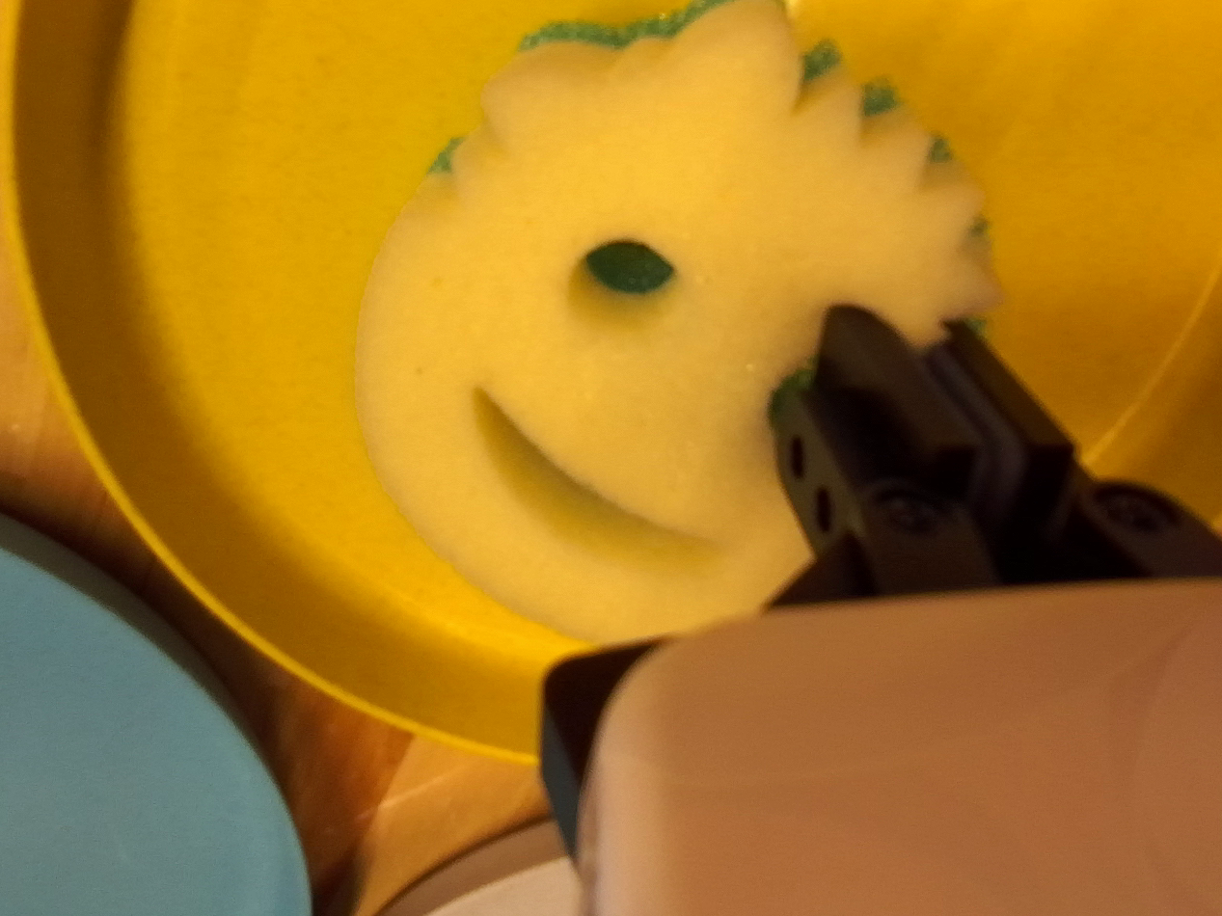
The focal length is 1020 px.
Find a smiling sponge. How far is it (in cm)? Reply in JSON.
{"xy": [692, 193], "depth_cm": 13.9}
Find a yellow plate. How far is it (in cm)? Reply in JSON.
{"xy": [1143, 34], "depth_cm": 18.9}
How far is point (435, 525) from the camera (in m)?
0.165
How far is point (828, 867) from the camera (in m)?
0.062
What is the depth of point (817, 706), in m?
0.071
